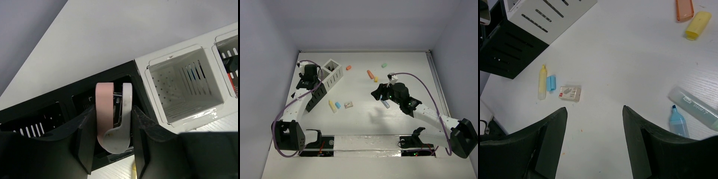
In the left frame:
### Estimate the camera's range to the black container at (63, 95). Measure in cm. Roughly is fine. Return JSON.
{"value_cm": 17}

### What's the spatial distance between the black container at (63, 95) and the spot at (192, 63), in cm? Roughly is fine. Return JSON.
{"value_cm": 19}

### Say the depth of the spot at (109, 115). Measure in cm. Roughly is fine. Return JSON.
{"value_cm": 13}

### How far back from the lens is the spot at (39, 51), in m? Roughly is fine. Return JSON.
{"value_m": 0.31}

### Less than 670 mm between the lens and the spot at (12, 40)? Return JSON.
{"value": true}

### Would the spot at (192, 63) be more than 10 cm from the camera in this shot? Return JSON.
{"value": true}

